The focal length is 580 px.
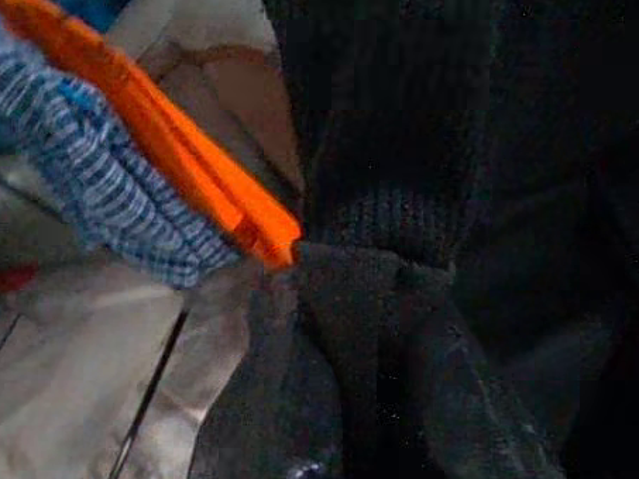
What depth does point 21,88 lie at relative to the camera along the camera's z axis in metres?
0.49

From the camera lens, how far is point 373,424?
0.229 ft

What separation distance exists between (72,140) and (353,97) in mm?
480

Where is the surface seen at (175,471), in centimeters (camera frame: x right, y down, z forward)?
(-24.2, 39.0, 94.2)

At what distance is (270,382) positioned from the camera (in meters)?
0.07

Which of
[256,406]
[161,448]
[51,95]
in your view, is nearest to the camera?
[256,406]

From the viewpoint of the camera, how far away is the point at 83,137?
0.49 meters

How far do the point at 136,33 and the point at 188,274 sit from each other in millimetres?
424

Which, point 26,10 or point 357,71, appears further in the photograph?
point 26,10

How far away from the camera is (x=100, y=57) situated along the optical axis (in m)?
0.54

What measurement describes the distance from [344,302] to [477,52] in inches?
1.28

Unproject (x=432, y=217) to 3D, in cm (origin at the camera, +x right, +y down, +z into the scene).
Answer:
(1.4, -0.3, 7.3)

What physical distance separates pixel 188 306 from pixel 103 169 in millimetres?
710

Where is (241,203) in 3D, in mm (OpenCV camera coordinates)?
(-86, -40, 634)

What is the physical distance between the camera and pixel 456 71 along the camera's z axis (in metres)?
0.07

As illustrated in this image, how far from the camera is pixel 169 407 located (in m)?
1.03

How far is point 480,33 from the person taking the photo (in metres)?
0.07

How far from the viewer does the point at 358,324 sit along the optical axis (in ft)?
0.23

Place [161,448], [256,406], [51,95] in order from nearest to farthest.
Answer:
1. [256,406]
2. [51,95]
3. [161,448]

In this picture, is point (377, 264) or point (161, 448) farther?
point (161, 448)

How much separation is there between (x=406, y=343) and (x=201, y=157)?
552 millimetres

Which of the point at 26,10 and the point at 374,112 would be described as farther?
the point at 26,10
